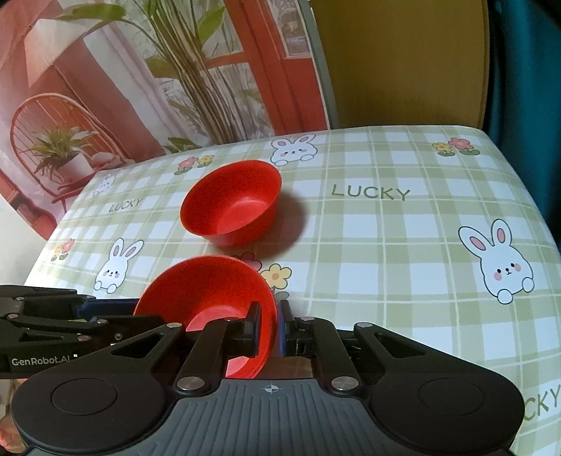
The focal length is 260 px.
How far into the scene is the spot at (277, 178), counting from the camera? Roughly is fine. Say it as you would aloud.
two hundred seventy-eight millimetres

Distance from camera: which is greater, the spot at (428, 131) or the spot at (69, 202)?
the spot at (69, 202)

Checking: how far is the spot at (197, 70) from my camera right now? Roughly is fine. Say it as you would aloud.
three hundred ninety-eight millimetres

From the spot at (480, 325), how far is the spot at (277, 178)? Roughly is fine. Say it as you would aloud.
two hundred fifty-two millimetres

